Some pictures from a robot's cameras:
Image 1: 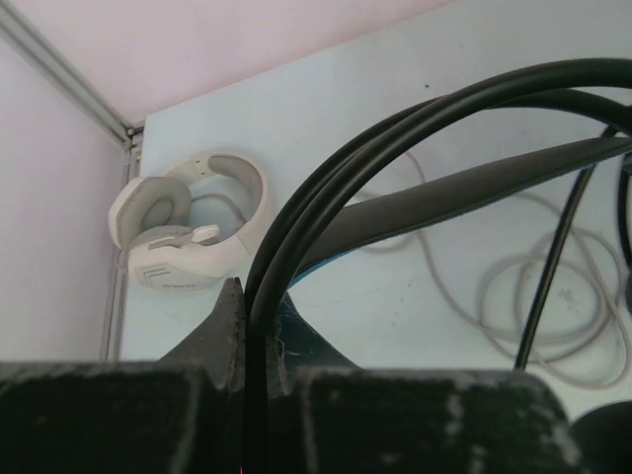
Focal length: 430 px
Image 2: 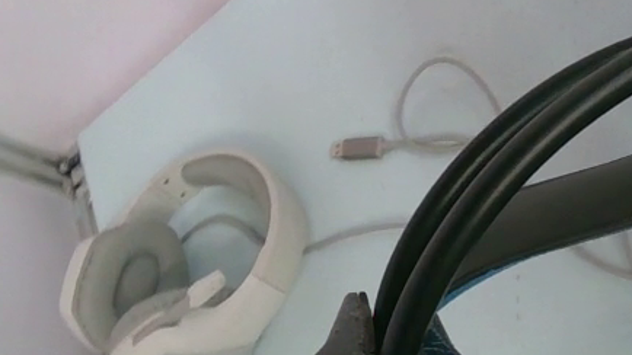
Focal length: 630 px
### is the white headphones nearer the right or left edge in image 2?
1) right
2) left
2

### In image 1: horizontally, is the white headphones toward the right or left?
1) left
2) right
1

